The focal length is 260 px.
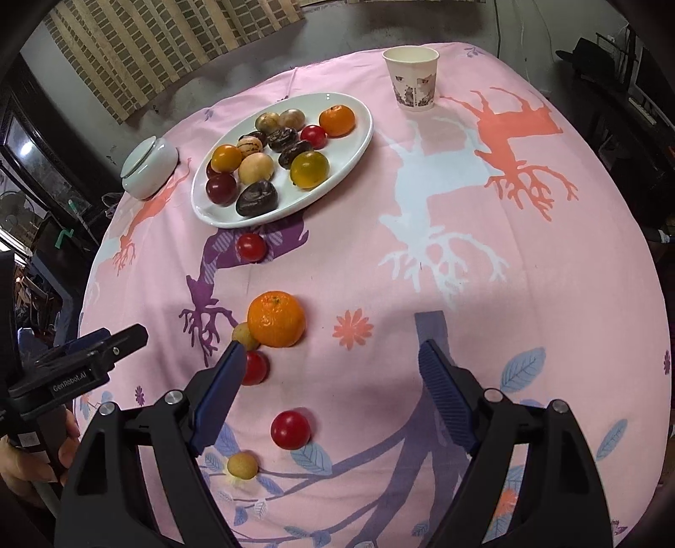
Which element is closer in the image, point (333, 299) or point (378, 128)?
point (333, 299)

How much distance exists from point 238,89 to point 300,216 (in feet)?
3.184

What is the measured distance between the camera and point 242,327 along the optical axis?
8.18 inches

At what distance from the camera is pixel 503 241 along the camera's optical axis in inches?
7.41

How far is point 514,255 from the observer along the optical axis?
0.591 feet

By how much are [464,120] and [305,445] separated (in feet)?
1.265

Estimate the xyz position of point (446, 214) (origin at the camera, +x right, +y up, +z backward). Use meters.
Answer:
(0.102, 0.056, -0.217)

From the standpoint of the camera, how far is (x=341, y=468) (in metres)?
0.160

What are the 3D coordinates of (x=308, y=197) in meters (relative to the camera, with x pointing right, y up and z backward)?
(-0.024, 0.071, -0.230)

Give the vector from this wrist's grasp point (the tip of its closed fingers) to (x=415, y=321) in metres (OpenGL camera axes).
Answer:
(0.062, 0.001, -0.063)

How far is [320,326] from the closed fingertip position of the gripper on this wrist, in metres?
0.085

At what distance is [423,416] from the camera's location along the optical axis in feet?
0.531

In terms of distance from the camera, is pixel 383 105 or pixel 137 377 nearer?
pixel 137 377

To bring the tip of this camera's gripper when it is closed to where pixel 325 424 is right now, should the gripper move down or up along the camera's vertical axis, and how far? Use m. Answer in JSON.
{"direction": "down", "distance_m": 0.080}

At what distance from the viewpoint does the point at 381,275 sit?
21.6cm

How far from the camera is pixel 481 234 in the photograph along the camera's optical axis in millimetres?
198

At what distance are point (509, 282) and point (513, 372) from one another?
72mm

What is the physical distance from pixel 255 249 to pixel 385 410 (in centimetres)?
18.7

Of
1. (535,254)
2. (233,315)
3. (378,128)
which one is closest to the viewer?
(535,254)

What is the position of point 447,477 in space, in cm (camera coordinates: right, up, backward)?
(8.3, -14.9, -13.4)

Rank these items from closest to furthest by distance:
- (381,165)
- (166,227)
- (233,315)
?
(233,315) < (381,165) < (166,227)

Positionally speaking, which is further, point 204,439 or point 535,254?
point 535,254

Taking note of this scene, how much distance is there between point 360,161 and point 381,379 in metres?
0.229

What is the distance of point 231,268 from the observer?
264 millimetres

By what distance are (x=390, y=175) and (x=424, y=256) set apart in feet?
0.330

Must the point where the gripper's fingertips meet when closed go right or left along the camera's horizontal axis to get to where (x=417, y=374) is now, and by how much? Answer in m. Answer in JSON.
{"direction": "right", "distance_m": 0.060}

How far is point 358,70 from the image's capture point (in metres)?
0.367
